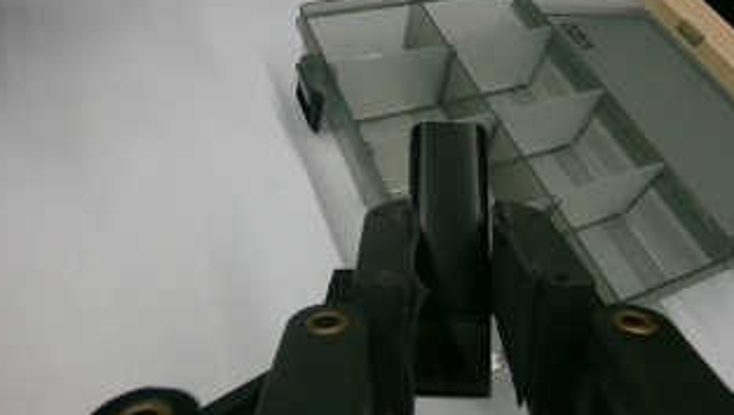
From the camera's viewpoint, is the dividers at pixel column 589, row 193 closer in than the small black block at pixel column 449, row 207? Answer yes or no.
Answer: No
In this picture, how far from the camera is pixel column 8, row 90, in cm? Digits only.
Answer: 27.0
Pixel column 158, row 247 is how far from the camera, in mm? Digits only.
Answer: 227
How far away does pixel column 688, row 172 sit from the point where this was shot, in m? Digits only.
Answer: 0.268
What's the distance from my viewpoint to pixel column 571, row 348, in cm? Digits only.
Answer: 7.1
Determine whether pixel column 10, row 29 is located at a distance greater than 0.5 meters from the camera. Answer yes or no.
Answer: No
